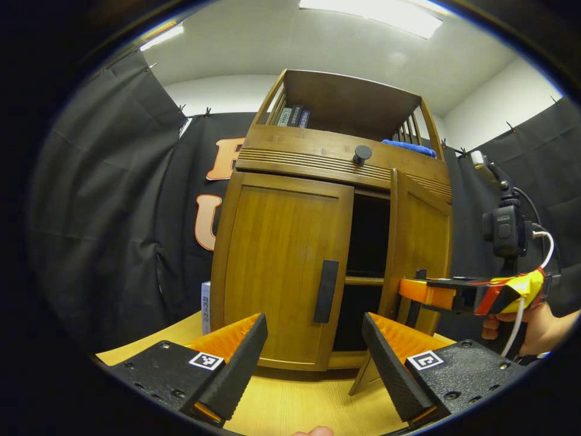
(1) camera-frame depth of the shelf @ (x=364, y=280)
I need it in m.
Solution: Around 0.359 metres.
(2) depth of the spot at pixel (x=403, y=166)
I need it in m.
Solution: Around 0.389 metres.
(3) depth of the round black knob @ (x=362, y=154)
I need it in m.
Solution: Around 0.362 metres.
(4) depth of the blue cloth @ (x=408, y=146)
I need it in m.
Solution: Around 0.428 metres.
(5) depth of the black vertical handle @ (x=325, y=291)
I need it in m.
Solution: Around 0.317 metres.
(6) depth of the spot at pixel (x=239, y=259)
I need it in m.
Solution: Around 0.361 metres.
